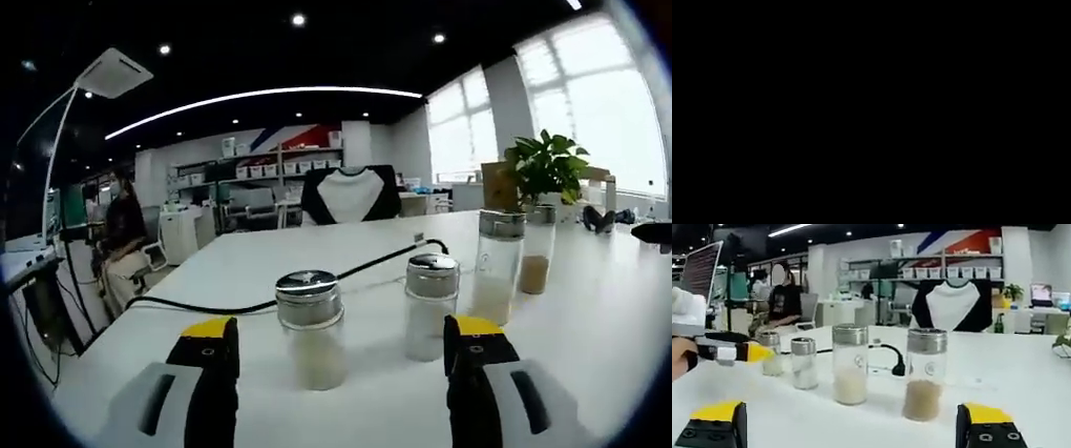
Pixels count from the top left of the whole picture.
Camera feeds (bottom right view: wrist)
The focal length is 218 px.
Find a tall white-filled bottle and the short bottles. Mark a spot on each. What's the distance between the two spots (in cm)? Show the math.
Tall white-filled bottle: at (850, 362), depth ~ 30.7 cm
Short bottles: at (802, 362), depth ~ 35.9 cm
Difference across the image ~ 8.3 cm
Depth difference = 35.9 - 30.7 = 5.2 cm
Total distance = sqrt(difference across the image**2 + depth difference**2) = sqrt(8.3**2 + 5.2**2) = 9.8 cm
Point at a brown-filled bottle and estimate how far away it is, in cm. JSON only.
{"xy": [924, 373], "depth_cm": 25.7}
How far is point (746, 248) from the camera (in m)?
1.848
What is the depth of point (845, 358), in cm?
30.8
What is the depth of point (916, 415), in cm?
26.1
